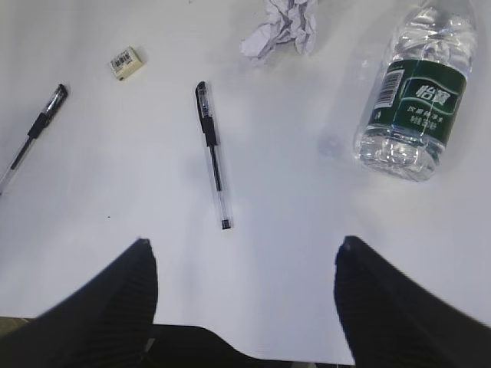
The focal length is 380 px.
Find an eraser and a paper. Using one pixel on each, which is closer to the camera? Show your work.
Eraser: at (126, 63), depth ≈ 40.6 cm
Paper: at (284, 26), depth ≈ 33.8 cm
Depths: 33.8 < 40.6
Closer to the camera: paper
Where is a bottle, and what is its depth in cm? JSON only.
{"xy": [413, 100], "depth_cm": 28.0}
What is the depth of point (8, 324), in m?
0.41
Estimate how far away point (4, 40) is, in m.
0.47
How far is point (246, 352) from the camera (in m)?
0.34
